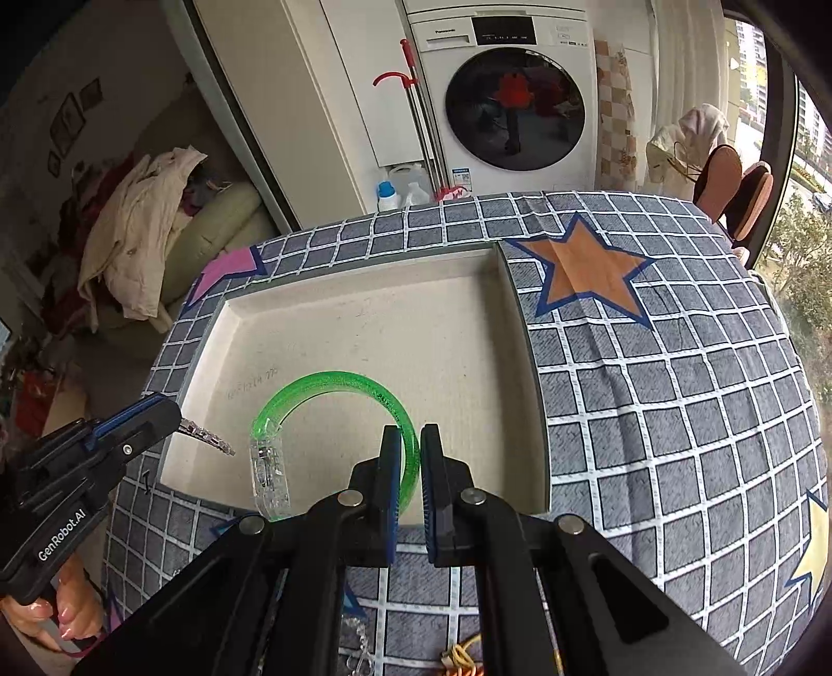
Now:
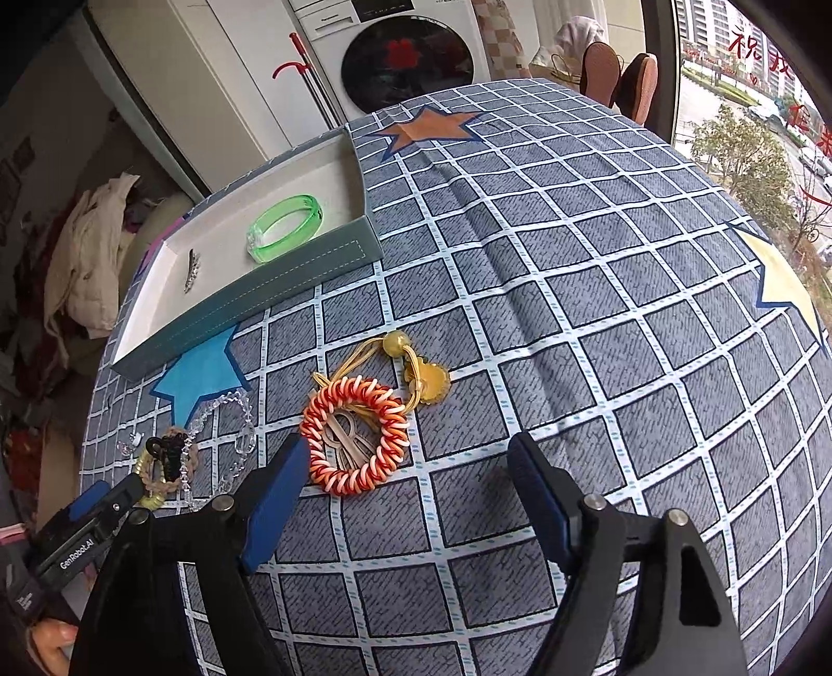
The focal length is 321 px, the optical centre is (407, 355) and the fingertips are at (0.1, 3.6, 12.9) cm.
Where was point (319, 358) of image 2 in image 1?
[451, 617]
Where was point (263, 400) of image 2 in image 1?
[382, 634]
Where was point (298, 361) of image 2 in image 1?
[426, 613]
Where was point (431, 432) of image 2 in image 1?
out of view
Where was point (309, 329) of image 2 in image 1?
[442, 583]
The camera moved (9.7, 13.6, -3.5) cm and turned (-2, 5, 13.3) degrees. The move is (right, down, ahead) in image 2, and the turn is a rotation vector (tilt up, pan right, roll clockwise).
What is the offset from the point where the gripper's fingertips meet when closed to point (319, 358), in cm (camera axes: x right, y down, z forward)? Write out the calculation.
In image 1: (451, 617)
Lens distortion: too large to triangulate
Depth by eye ≈ 17.9 cm
Right of the camera = (x - centre x) · depth / focal length = (319 - 407) · 17.9 / 321 = -4.9 cm
Down from the camera = (y - centre y) · depth / focal length = (358 - 355) · 17.9 / 321 = 0.2 cm
From the fingertips = (right, down, depth) - fingertips = (-4.9, 0.2, 17.9) - (0.1, 3.6, 12.9) = (-5.0, -3.4, 5.0) cm
Between the fingers? no
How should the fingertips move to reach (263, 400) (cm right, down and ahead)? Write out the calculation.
In image 1: (382, 634)
Lens distortion: too large to triangulate
Depth by eye ≈ 17.7 cm
Right of the camera ≈ -8.6 cm
Down from the camera ≈ 2.7 cm
From the fingertips = (right, down, depth) - fingertips = (-8.6, 2.7, 17.7) - (0.1, 3.6, 12.9) = (-8.7, -0.9, 4.8) cm
Between the fingers? no
